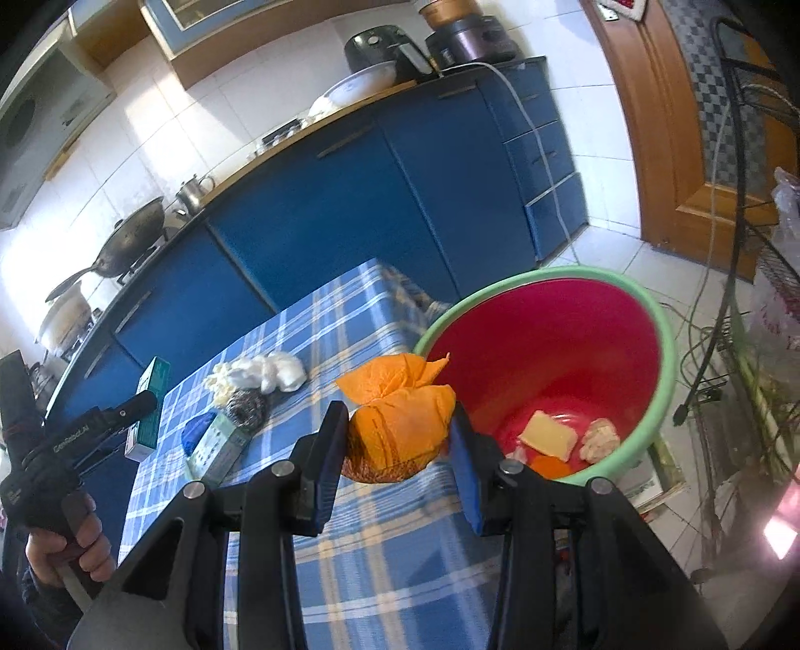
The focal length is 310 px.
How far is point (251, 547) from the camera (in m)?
0.046
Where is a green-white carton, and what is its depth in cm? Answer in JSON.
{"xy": [219, 444], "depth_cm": 27.1}
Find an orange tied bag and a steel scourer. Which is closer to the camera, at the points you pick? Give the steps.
Orange tied bag: pixel (400, 425), depth: about 10.6 cm
Steel scourer: pixel (245, 408), depth: about 28.6 cm
Depths: 10.6 < 28.6
Closer to the camera: orange tied bag
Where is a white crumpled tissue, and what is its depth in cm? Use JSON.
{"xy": [270, 373], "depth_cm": 29.9}
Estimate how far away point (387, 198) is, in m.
0.732
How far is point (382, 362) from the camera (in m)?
0.133
